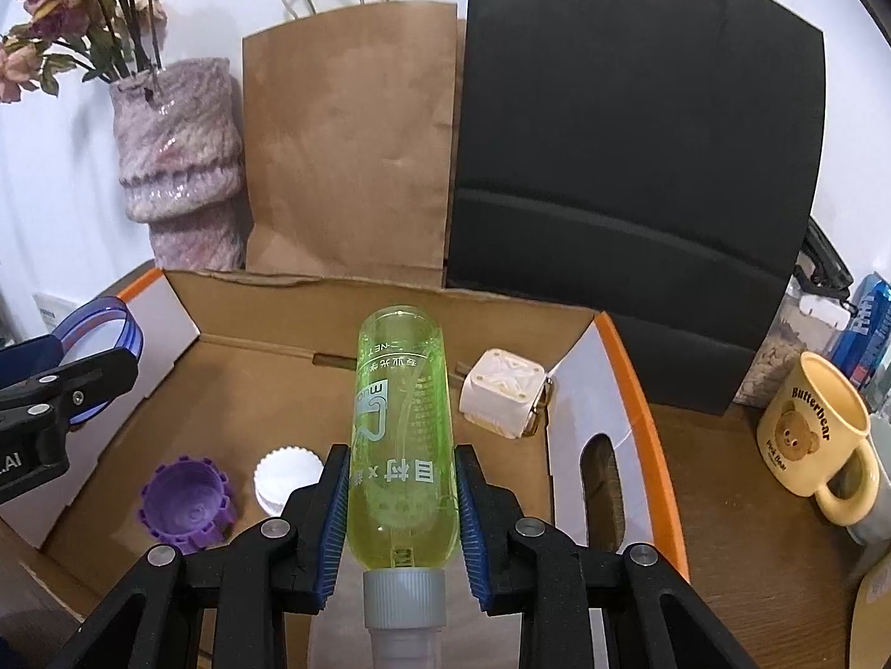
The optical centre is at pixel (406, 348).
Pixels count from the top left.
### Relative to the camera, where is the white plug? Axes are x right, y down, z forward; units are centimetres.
(5.6, 2.2, 21.2)

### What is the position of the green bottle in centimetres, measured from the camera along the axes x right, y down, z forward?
(0.0, 2.1, 10.2)

